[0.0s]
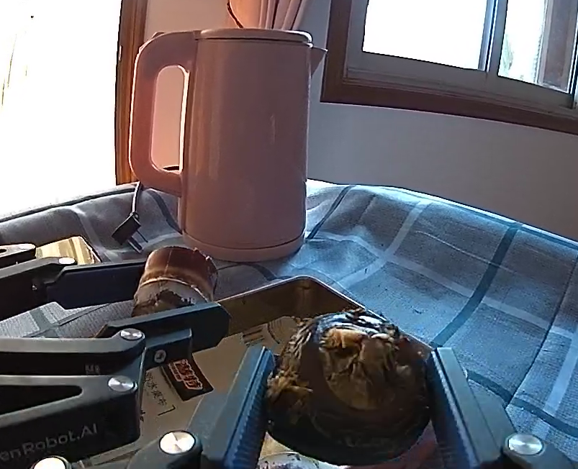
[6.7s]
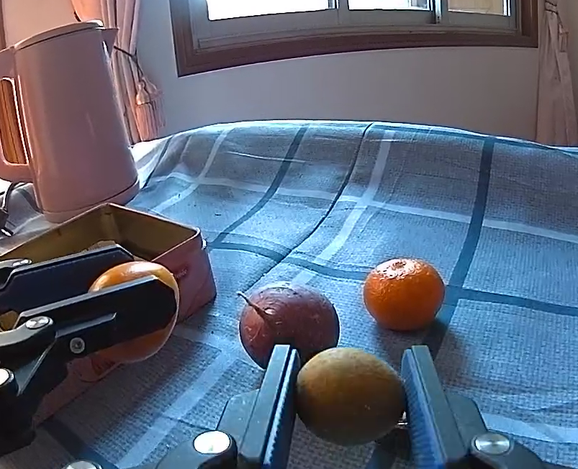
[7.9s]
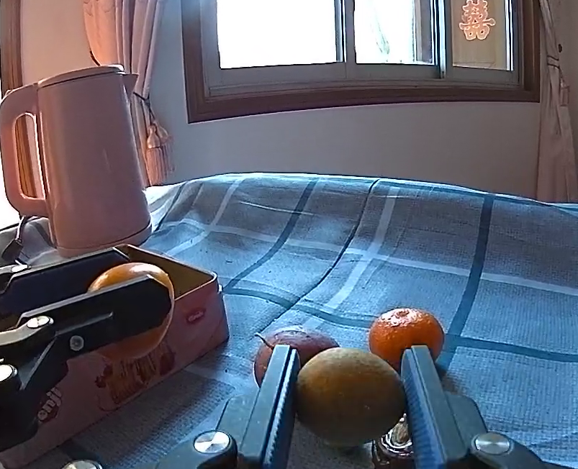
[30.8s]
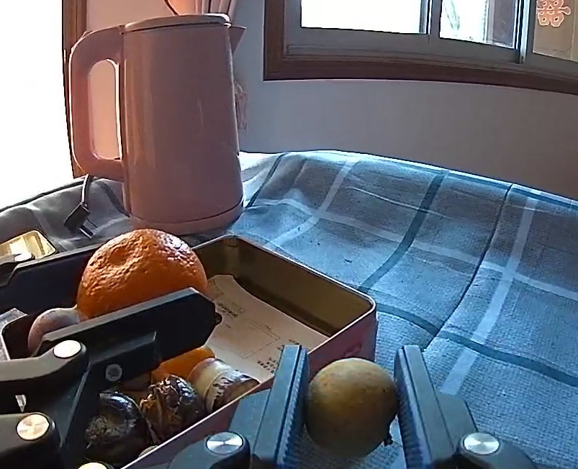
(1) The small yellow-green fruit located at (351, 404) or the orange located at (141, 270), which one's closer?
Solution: The small yellow-green fruit.
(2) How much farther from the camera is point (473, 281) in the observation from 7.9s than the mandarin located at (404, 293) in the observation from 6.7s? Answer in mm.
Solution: 125 mm.
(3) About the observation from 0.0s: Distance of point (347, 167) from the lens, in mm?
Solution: Approximately 1271 mm.
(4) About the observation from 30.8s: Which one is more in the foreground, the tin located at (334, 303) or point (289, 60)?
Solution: The tin located at (334, 303).
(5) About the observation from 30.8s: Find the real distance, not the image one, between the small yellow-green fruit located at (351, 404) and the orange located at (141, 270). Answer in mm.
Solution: Approximately 75 mm.
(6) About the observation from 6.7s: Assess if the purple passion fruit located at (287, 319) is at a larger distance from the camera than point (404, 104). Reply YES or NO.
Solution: NO.
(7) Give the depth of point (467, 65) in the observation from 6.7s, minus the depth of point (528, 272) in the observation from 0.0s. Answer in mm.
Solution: 1367 mm.
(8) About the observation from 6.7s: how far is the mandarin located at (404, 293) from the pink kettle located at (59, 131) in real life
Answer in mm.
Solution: Approximately 435 mm.
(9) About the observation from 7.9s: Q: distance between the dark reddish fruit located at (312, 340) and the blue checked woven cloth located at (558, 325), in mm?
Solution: Approximately 200 mm.
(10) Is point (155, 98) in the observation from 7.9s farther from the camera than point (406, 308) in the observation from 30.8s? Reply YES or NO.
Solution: YES.
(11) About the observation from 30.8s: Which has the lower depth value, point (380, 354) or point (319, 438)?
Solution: Point (319, 438).
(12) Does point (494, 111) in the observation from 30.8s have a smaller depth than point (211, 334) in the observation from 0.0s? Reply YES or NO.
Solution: NO.
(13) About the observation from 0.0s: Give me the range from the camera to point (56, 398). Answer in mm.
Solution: Approximately 101 mm.
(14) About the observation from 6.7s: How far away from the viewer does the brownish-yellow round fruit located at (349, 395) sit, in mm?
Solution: Approximately 100 mm.
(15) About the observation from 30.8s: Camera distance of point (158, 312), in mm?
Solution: Approximately 117 mm.
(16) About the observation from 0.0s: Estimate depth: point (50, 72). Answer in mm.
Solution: Approximately 1025 mm.
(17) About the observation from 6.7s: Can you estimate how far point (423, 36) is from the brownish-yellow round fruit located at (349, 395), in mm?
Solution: Approximately 1772 mm.
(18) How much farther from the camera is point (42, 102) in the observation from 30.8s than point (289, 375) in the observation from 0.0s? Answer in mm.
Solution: 923 mm.
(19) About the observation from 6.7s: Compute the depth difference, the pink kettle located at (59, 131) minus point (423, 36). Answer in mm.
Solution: Approximately -1115 mm.
